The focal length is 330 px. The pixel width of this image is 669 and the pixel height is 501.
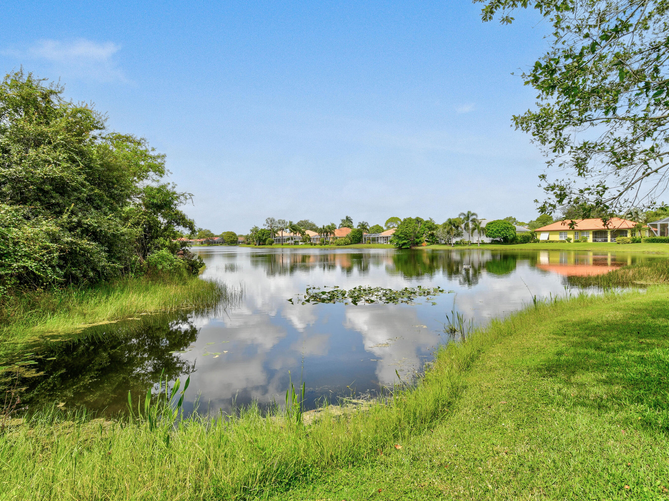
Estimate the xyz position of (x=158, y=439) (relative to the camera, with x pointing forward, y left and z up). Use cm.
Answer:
(403, 220, -236)

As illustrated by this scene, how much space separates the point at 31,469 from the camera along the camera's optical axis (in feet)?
12.1

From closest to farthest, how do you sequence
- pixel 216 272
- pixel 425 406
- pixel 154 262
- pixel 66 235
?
1. pixel 425 406
2. pixel 66 235
3. pixel 154 262
4. pixel 216 272

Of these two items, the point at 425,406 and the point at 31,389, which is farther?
the point at 31,389

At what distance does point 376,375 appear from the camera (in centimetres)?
782

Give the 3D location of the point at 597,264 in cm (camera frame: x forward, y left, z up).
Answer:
(3329, -2668, -142)

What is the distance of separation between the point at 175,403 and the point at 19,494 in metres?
3.52

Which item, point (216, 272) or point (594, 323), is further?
point (216, 272)

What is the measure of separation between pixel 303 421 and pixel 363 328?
291 inches

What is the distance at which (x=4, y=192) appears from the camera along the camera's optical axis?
1049 cm

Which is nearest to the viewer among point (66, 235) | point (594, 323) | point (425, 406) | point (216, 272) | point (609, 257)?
point (425, 406)

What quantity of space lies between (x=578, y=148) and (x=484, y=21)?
11.3 ft

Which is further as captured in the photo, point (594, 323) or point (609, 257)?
point (609, 257)

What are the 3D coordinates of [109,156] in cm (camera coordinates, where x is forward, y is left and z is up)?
(1529, 1063, 444)

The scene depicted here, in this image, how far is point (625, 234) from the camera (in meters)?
72.7

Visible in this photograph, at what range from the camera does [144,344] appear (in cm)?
1011

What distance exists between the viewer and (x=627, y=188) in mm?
6297

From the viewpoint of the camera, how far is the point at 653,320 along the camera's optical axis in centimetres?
810

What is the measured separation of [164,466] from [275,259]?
5093 cm

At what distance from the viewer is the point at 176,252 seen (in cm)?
2288

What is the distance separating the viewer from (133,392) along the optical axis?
6.93 metres

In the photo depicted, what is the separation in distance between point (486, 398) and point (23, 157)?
600 inches

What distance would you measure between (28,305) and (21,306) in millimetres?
528
